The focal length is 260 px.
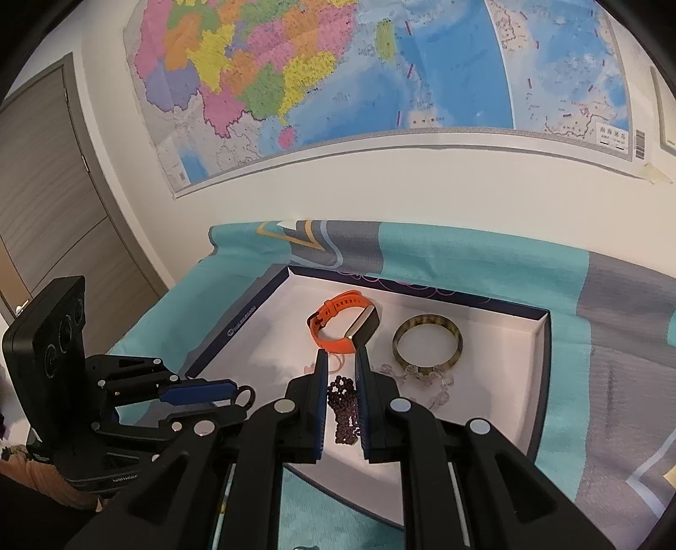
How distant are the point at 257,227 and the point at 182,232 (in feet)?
1.569

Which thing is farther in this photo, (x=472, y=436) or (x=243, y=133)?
(x=243, y=133)

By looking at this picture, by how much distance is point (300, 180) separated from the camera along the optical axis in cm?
34.6

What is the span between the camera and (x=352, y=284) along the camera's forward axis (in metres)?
0.279

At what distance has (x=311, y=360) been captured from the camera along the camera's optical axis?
23.8 centimetres

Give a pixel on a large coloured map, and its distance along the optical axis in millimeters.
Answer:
[338, 76], 210 millimeters

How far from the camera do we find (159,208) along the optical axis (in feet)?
2.396

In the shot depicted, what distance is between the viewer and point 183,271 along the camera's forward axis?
1.012m

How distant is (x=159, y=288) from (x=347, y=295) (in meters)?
1.402

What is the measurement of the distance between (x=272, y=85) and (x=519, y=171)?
0.308 meters

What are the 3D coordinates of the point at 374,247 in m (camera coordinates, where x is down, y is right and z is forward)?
(-0.057, 0.044, 0.324)

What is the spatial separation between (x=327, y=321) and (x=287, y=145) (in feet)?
0.800

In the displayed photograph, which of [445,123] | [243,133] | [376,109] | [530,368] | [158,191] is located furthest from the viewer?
[158,191]

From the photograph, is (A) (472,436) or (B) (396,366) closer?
(A) (472,436)

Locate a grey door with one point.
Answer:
(47, 191)

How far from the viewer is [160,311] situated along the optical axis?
0.400 m

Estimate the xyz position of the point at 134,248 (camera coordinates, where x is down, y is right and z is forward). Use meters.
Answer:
(-0.231, -1.096, 1.048)

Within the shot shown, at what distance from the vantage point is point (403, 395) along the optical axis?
0.610 feet

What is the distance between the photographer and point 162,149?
0.478m
